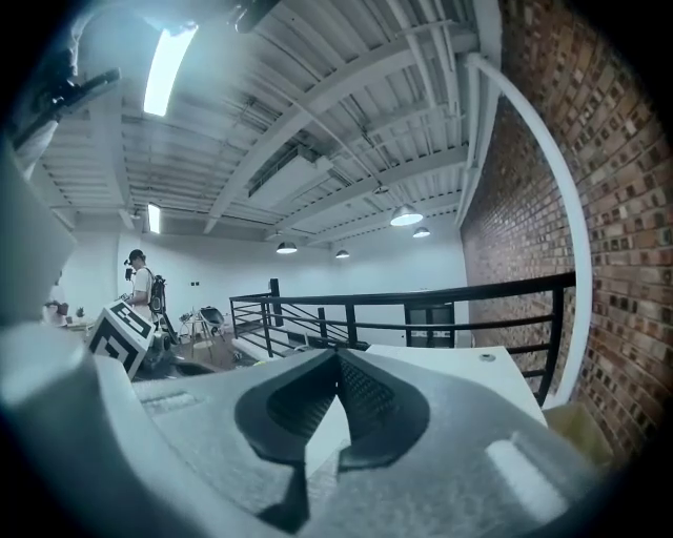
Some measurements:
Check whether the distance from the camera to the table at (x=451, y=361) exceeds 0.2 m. yes
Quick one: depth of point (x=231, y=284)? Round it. approx. 4.0 m
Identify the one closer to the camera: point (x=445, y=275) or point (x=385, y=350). point (x=385, y=350)
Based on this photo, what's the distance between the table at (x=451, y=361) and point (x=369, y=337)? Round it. approx. 6.2 m
